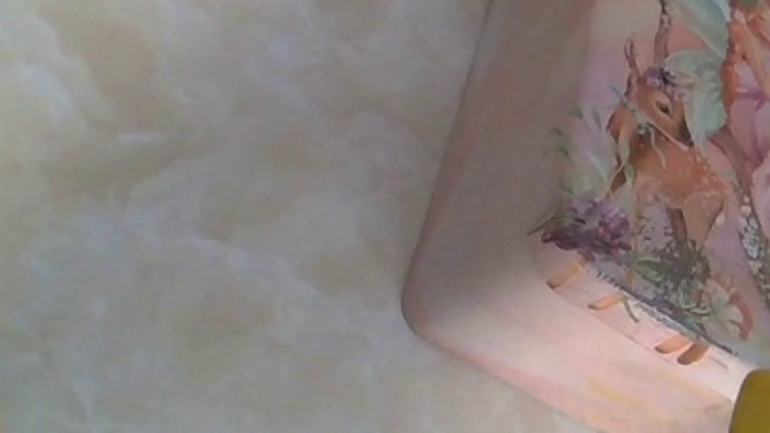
[request] Teleop check — nudging the hand 2 inches forward, would it still be short of the pink illustrated tin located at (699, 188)?
[reply] Yes.
[request] How should I move, left or right, to get my gripper in line with the pink illustrated tin?
[reply] right
